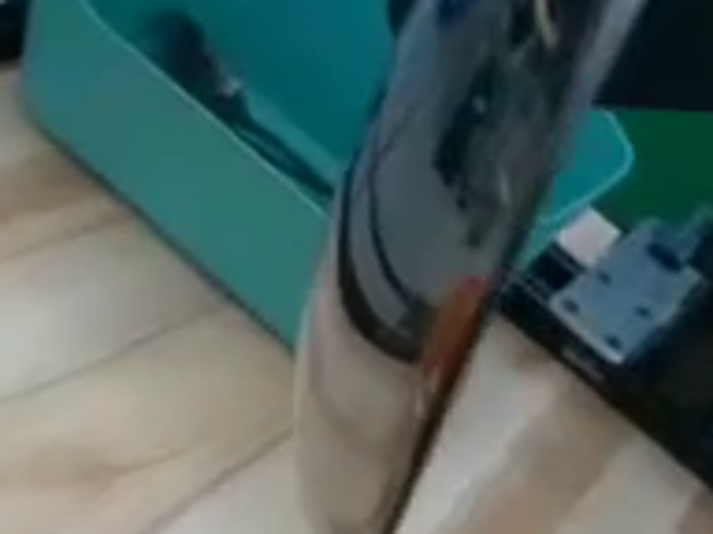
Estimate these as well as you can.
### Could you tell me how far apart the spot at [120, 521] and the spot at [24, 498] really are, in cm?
3.6

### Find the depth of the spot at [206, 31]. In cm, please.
69.0

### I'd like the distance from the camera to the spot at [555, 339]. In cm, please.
66.3

